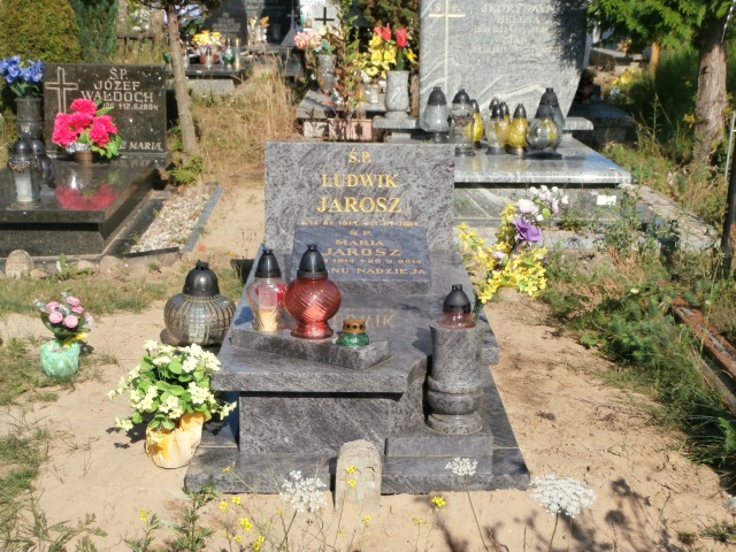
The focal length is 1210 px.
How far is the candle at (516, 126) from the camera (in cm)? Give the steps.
Edge pixels: (520, 103), (515, 154)
Actual span ≈ 32.7 cm
Span in pixels = sqrt((520 - 515)^2 + (154 - 103)^2) = 51 px
Distance = focal length * actual span / span in pixels = 1210 * 32.7 / 51 = 775.8 cm
